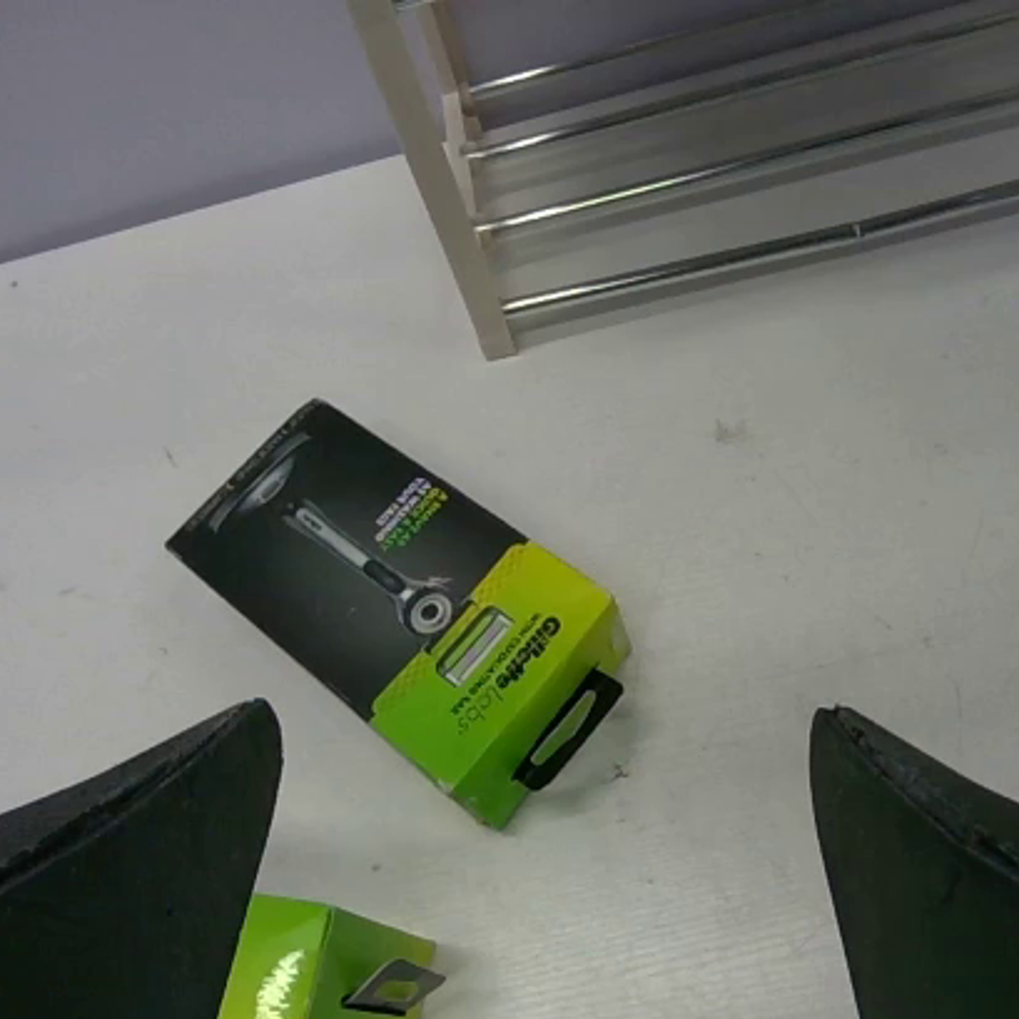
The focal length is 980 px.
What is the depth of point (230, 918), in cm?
12.9
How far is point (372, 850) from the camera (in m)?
0.405
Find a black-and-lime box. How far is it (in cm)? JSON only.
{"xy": [477, 649], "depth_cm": 37.8}
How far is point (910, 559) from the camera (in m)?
0.418
